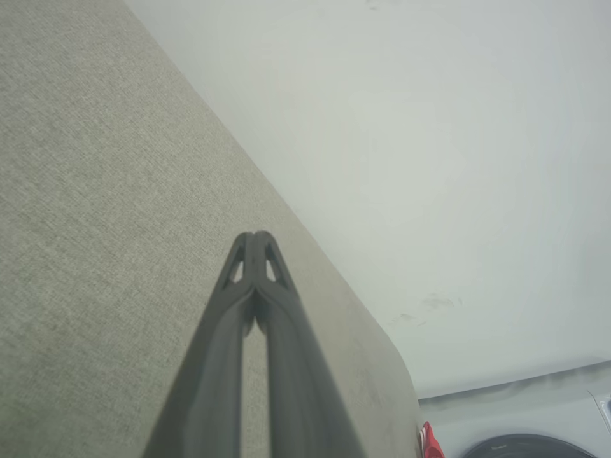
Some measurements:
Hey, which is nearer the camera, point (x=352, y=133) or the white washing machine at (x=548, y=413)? point (x=352, y=133)
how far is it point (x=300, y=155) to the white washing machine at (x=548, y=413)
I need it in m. 1.072 m
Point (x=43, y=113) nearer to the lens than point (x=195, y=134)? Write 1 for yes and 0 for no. 1
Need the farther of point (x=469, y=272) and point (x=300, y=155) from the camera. point (x=469, y=272)
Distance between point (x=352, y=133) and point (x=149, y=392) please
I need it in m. 0.548 m
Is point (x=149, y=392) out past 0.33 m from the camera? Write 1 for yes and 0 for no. 0
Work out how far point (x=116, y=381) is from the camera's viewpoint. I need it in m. 0.152 m
